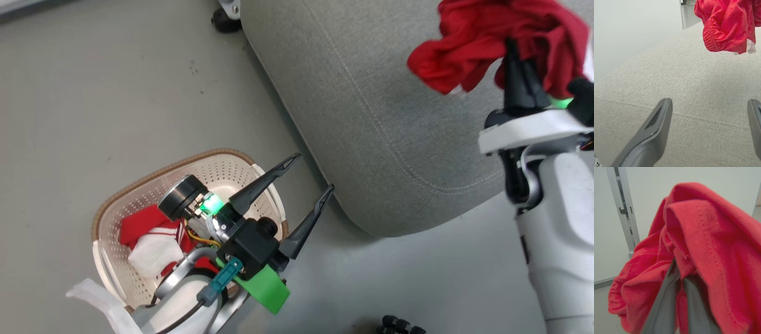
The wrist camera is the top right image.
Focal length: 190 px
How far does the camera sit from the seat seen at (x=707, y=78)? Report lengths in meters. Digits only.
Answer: 0.436
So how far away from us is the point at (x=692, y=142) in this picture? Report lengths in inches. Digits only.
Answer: 14.1
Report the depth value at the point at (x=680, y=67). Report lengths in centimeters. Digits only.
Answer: 50.8
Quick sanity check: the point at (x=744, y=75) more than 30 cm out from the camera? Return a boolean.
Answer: True
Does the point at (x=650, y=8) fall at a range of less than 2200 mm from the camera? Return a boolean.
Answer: True
